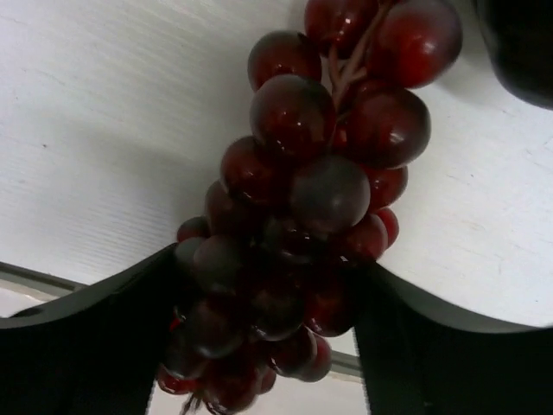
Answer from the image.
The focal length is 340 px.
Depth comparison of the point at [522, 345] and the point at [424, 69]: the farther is the point at [424, 69].
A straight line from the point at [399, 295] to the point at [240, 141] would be 2.4 inches long.
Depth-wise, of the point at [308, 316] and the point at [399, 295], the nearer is the point at [399, 295].
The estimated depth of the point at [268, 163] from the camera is 3.7 inches.
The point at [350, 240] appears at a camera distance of 4.1 inches.
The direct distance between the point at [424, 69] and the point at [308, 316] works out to 3.1 inches.
